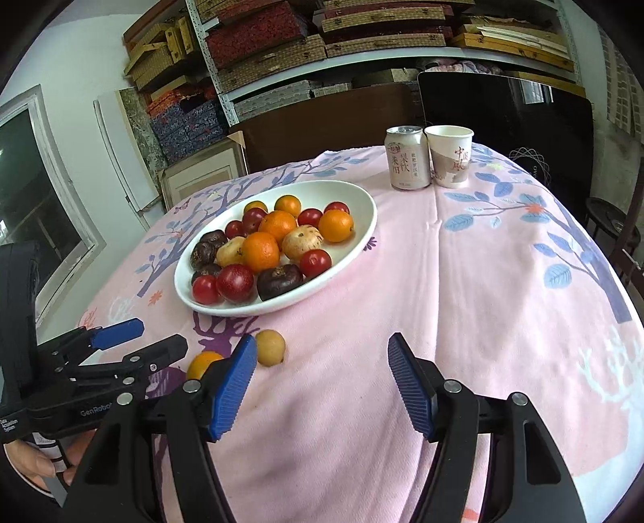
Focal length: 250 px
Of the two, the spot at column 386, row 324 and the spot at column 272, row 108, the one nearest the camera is the spot at column 386, row 324.
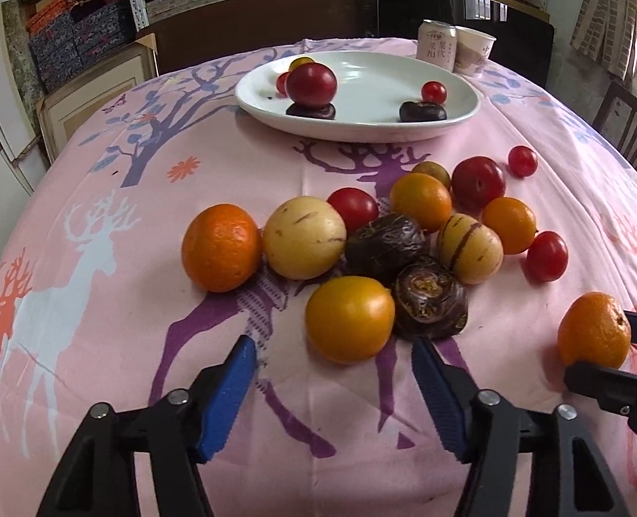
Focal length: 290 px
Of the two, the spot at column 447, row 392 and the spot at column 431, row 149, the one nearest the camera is the spot at column 447, row 392.
